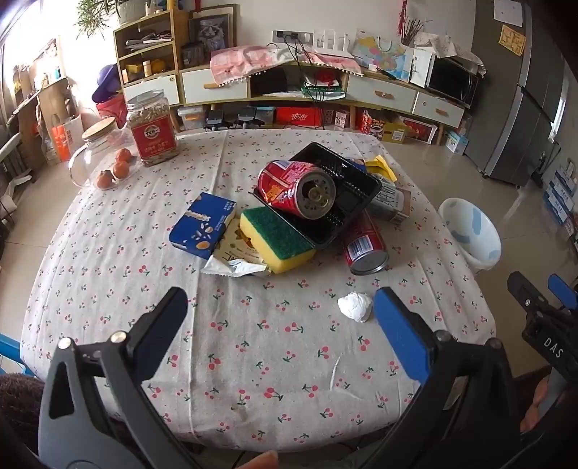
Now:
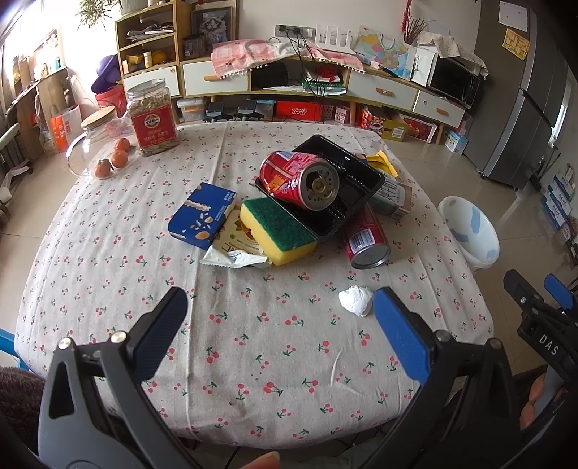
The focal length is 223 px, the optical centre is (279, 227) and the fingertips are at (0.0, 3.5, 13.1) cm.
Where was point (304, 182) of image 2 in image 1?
[300, 192]
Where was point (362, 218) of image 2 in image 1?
[360, 224]
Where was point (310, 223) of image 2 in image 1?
[308, 232]
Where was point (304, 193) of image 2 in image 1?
[300, 202]
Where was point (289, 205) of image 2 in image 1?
[286, 214]
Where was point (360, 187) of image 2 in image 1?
[358, 194]
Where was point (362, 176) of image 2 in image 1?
[359, 183]
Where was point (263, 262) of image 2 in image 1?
[263, 271]
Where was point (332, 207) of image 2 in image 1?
[330, 215]
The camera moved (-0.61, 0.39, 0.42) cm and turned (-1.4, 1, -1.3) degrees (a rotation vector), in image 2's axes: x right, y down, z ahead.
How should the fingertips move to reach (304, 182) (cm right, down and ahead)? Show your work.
In image 1: (300, 192)
Lens distortion: small
Corrected for the turn = (300, 192) rotated by (1.4, -1, 1.3) degrees = (297, 187)
Shift in x = 297 − 304 = -7 px, too small to triangulate
Estimated depth ≈ 20.0 cm
Right of the camera = (x − centre x) × depth / focal length = (304 − 279) × 20.0 / 223 = 2.2 cm
Down from the camera = (y − centre y) × depth / focal length = (182 − 227) × 20.0 / 223 = -4.0 cm
From the fingertips = (right, down, depth) − fingertips = (2.2, -4.0, 20.0) − (0.0, 3.5, 13.1) = (2.2, -7.5, 6.9) cm
Would closing now pinch that exact spot? no
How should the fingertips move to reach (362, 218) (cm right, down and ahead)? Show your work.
In image 1: (360, 224)
Lens distortion: small
Corrected for the turn = (360, 224) rotated by (1.4, -1, 1.3) degrees = (356, 220)
Shift in x = 356 − 362 = -6 px, too small to triangulate
Estimated depth ≈ 24.9 cm
Right of the camera ≈ 9.7 cm
Down from the camera ≈ -1.0 cm
From the fingertips = (right, down, depth) − fingertips = (9.7, -1.0, 24.9) − (0.0, 3.5, 13.1) = (9.7, -4.5, 11.8) cm
Would closing now pinch that exact spot? no
